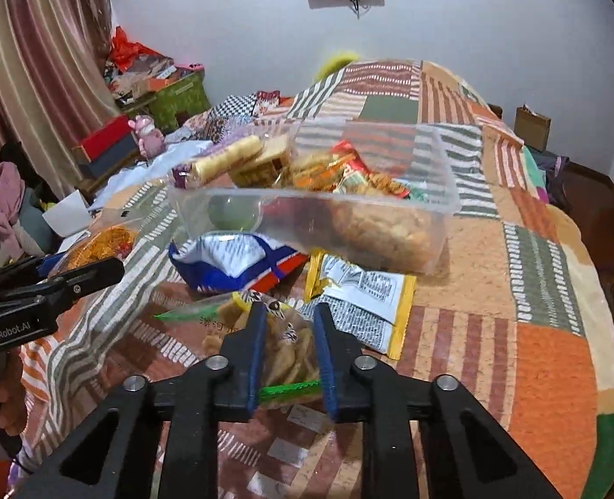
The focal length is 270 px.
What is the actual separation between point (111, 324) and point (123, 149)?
111.9cm

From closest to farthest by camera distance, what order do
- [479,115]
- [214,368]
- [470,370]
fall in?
[214,368] < [470,370] < [479,115]

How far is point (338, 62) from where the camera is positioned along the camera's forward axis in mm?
1302

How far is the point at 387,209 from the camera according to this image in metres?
0.182

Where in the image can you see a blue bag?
[233, 262]

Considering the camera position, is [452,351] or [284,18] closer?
[452,351]

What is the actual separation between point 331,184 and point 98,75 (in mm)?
2009

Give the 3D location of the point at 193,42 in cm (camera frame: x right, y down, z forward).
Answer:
(-74.8, -142.8, 133.3)

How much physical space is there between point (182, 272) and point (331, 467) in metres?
0.179

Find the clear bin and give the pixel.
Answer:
(439,201)

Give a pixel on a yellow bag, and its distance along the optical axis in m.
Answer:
[365,301], 0.183 m

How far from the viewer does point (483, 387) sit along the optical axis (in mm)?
136

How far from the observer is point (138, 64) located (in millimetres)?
1373

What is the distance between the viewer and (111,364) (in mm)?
182

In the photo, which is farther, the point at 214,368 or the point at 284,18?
the point at 284,18

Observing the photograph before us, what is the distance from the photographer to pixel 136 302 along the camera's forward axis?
237 millimetres

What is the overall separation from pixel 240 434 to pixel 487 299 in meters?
0.203

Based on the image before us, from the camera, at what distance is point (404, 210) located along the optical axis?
0.177 meters

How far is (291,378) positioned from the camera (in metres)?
0.103

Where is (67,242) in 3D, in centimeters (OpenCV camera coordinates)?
(-79.2, -2.1, 64.0)
